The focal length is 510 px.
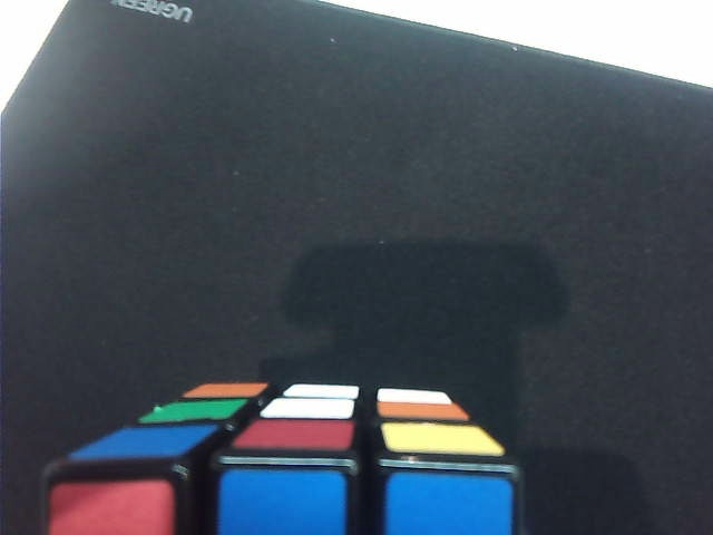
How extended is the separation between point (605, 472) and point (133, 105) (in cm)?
20.0

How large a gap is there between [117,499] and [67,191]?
0.524 ft

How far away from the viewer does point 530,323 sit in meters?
0.152

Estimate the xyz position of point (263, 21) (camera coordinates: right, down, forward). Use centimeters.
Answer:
(-3.8, -9.3, 19.4)

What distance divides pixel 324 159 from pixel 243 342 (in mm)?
68

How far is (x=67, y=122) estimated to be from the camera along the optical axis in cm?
19.5

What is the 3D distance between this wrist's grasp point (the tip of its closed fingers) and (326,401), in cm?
1.2

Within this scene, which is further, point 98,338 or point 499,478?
point 98,338

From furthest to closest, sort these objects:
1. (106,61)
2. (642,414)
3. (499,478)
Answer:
(106,61), (642,414), (499,478)

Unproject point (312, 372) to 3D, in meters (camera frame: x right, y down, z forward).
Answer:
(-0.016, 0.033, 0.157)

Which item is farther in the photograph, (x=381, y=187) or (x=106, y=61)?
(x=106, y=61)

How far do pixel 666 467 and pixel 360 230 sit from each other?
110 mm

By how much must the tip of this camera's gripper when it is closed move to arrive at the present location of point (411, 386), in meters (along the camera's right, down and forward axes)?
(0.024, -0.001, 0.056)

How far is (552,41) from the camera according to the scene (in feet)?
0.579

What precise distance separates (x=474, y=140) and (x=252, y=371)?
0.104 m

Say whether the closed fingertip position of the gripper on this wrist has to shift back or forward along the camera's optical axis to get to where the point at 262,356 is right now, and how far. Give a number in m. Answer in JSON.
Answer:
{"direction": "forward", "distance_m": 0.065}

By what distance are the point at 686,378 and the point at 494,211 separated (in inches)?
2.82

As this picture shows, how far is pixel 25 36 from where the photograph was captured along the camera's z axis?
214mm

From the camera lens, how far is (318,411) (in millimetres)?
94

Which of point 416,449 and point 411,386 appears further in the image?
point 411,386

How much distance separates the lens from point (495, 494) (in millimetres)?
61

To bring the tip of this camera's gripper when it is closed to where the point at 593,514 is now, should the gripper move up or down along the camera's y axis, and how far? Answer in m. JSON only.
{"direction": "down", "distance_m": 0.030}

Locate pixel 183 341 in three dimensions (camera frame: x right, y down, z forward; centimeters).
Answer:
(-5.9, 2.5, 16.6)

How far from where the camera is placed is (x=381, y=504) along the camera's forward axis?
6.4cm

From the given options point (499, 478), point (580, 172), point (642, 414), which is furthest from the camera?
point (580, 172)

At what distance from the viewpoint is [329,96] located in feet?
0.596

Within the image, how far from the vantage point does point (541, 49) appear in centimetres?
17.5
